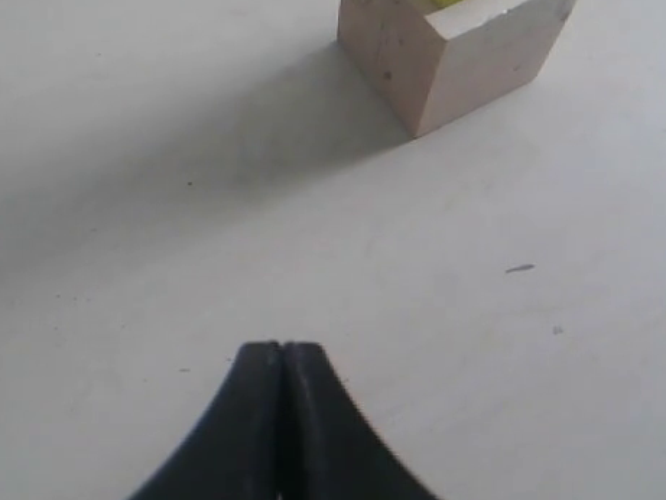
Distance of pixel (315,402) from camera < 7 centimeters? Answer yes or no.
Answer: no
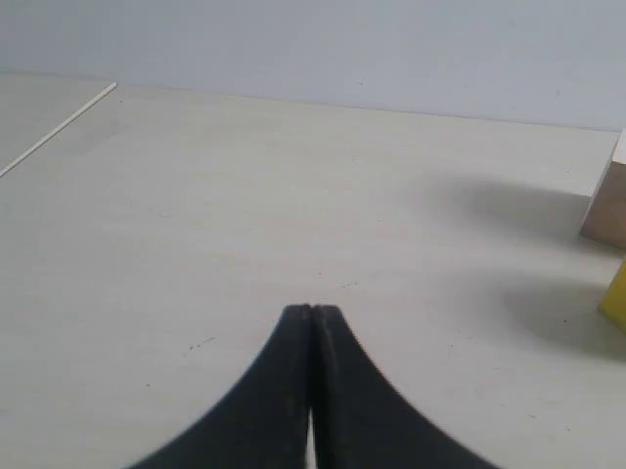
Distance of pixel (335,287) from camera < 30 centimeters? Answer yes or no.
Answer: no
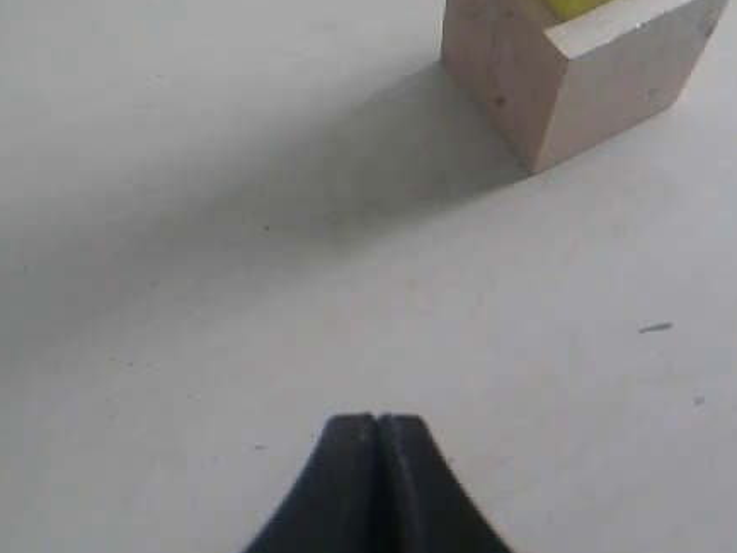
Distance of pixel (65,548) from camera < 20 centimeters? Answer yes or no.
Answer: no
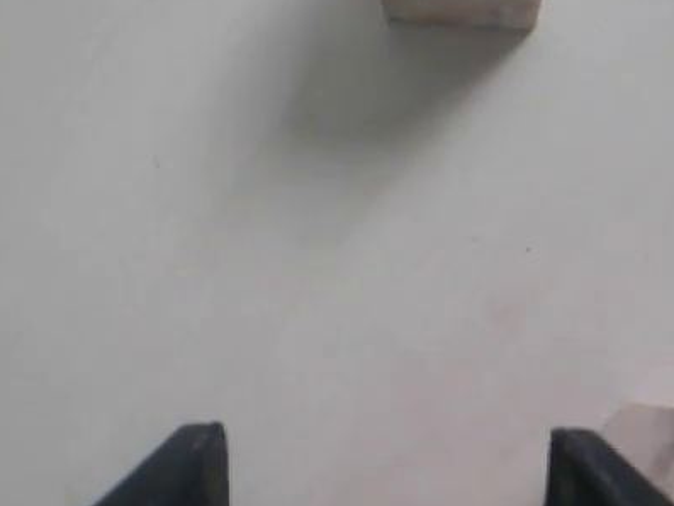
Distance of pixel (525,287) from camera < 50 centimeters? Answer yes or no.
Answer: yes
